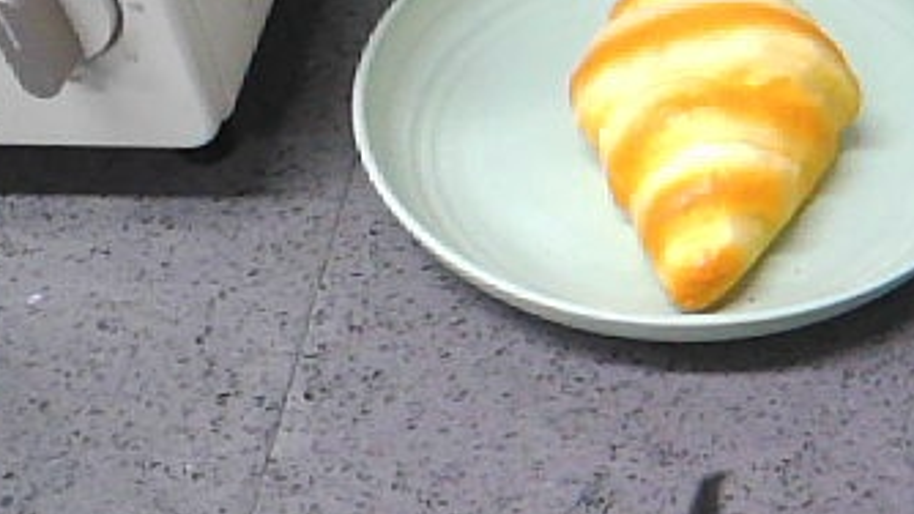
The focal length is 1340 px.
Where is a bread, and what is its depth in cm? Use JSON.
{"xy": [718, 99], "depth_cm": 36.7}
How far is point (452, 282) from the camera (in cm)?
38.3
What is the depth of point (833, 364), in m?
0.361
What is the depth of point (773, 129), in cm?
36.8
